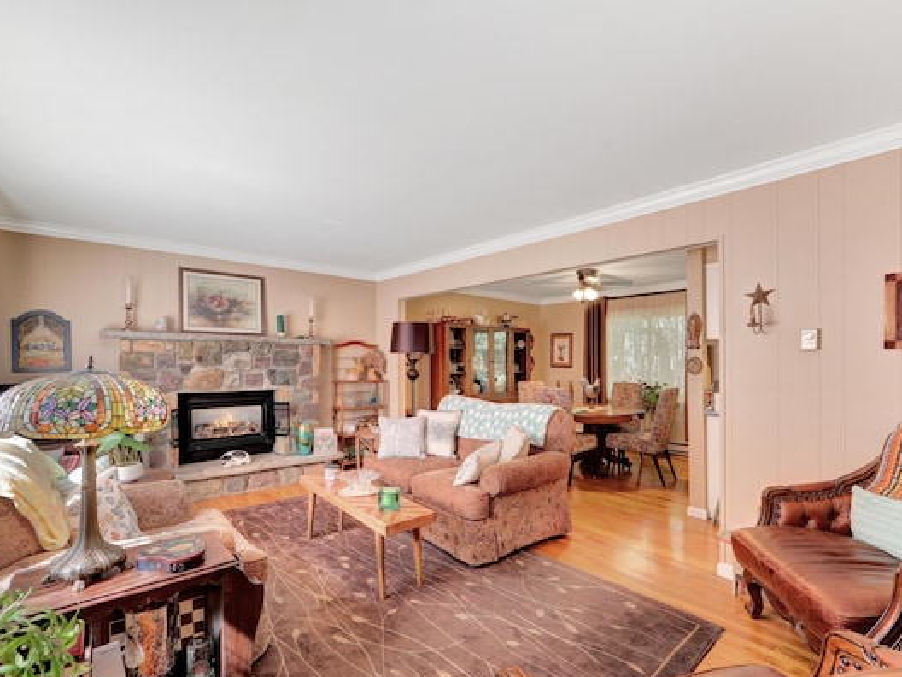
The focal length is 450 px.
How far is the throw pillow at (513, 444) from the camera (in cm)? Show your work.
Endpoints: (513, 425), (513, 460)
True size ≈ 25.4 cm
Size in pixels = 460 − 425 = 35 px
Depth = focal length × true size / size in pixels = 450 × 25.4 / 35 = 326.6 cm
